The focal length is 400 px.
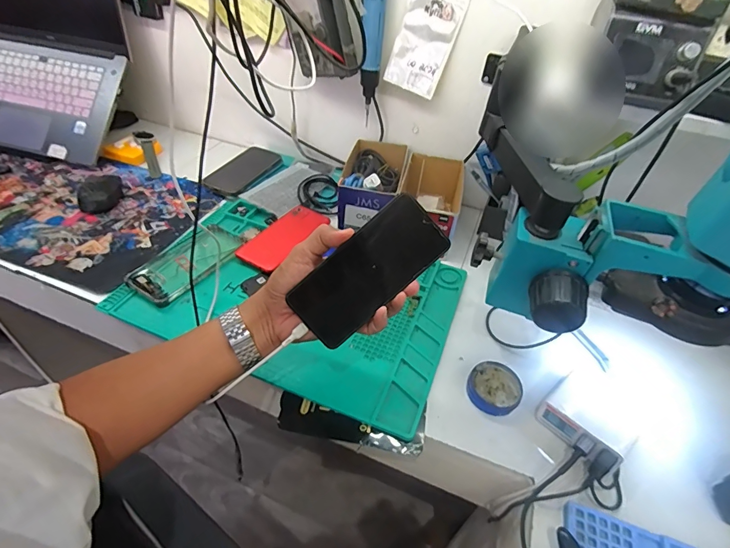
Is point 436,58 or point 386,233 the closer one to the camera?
point 386,233

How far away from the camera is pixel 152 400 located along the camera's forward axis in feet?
1.211

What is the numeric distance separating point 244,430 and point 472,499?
871 mm

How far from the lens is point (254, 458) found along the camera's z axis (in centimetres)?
112.9

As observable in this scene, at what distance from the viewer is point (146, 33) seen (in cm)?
80.0

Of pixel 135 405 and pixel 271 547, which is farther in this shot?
pixel 271 547

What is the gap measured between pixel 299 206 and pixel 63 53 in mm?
588

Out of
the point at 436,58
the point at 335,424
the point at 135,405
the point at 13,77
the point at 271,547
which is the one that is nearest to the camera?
the point at 135,405

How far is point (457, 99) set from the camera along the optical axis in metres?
0.663

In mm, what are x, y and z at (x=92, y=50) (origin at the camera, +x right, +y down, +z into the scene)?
(-535, -439, 781)

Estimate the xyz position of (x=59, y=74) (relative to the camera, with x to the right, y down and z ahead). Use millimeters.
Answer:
(-598, -390, 777)

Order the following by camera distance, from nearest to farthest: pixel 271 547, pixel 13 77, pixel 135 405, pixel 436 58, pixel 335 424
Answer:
pixel 135 405, pixel 335 424, pixel 436 58, pixel 13 77, pixel 271 547

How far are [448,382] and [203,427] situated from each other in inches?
37.78

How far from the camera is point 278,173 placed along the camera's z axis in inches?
30.66

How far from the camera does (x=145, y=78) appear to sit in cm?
89.7

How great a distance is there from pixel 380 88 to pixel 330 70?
8.8cm

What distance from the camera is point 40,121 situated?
790 millimetres

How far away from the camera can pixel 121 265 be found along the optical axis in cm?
58.7

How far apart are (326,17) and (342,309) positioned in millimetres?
475

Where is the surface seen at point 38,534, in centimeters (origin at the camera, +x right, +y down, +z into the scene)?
(-19.9, 15.9, 24.3)

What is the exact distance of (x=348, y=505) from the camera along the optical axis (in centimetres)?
107.1

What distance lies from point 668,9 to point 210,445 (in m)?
1.303
